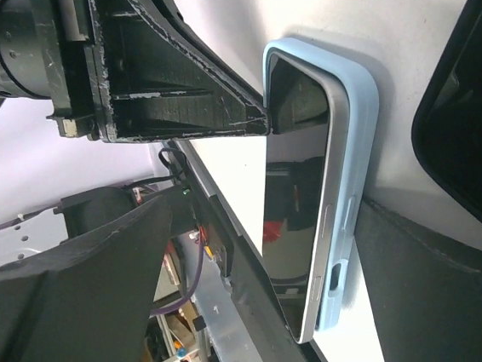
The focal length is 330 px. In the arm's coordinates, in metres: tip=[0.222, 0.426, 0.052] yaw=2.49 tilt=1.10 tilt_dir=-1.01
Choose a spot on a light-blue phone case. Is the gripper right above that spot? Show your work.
Light-blue phone case: pixel (352, 167)
Where the gripper would land: (294, 184)
Gap right in the picture ≈ 0.027 m
Gap up in the picture ≈ 0.023 m
Picture right, in the arm's axes = (cos(yaw), sin(yaw)) = (cos(2.49), sin(2.49)) = (-0.795, 0.606)
Picture up, in the arm's axes = (-sin(yaw), cos(yaw)) = (-0.606, -0.795)
Move = gap right × picture right + gap up × picture up = 0.027 × (-0.795, 0.606) + 0.023 × (-0.606, -0.795) = (-0.035, -0.002) m
New position = tip + move = (0.222, 0.426) + (-0.035, -0.002) = (0.187, 0.424) m
Length of the move = √((-0.035)² + (-0.002)²) = 0.035 m
Lined up (within 0.02 m)? 0.035 ≥ 0.02, so no
